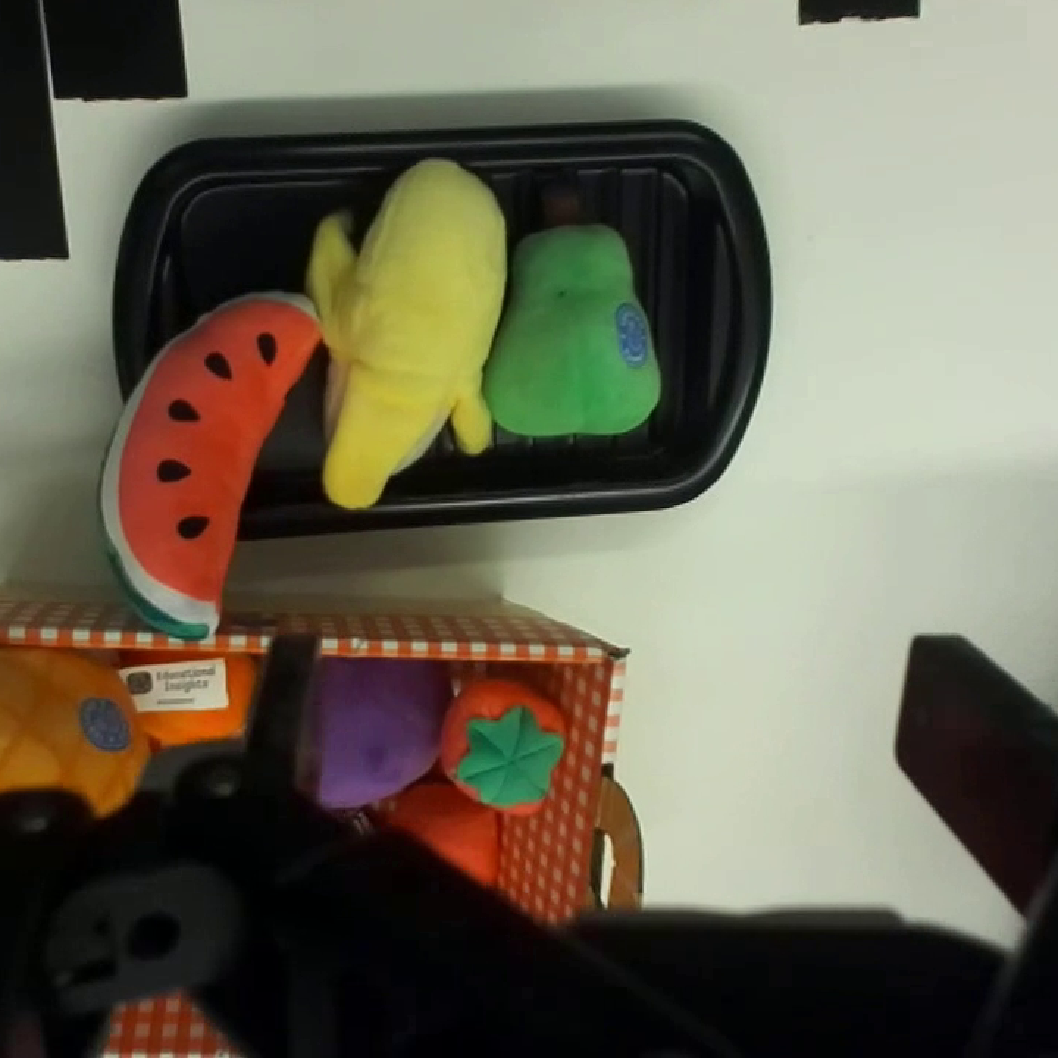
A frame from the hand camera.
Imagine arms parked at each side of the frame. Which arm, left or right, would need to stretch less to reach the watermelon plush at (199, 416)?
Options: right | left
left
Would nudging the camera rightward bring the black tray at (232, 200) closer to the middle of the view?
Options: no | yes
no
With the gripper at the image centre, which of its sides is less likely to bump the watermelon plush, left or right?
Options: left | right
right
